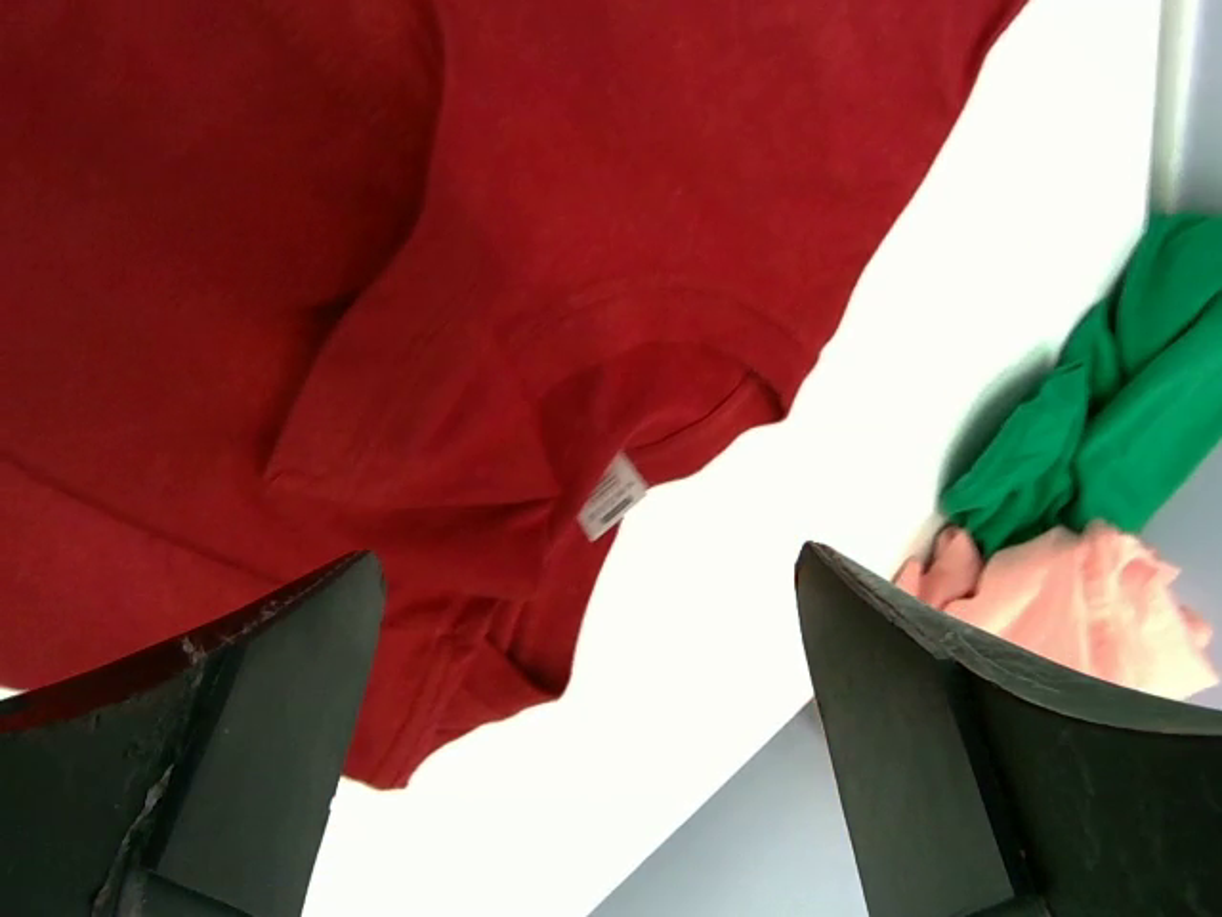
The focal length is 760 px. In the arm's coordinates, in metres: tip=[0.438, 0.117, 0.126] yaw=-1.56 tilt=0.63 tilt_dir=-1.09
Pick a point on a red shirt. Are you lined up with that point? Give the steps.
Red shirt: at (358, 268)
Where the gripper would land if lowered vertically: (423, 383)
Gap right in the picture ≈ -0.011 m
Gap up in the picture ≈ 0.034 m
Picture right, in the arm's axes = (cos(yaw), sin(yaw)) = (cos(-1.56), sin(-1.56)) = (0.011, -1.000)
Picture up, in the arm's axes = (-sin(yaw), cos(yaw)) = (1.000, 0.011)
Move = gap right × picture right + gap up × picture up = -0.011 × (0.011, -1.000) + 0.034 × (1.000, 0.011) = (0.034, 0.011) m
New position = tip + move = (0.438, 0.117) + (0.034, 0.011) = (0.472, 0.128) m
Distance to move = √(0.034² + 0.011²) = 0.036 m
Lined up (within 0.02 m)? 0.036 ≥ 0.02, so no
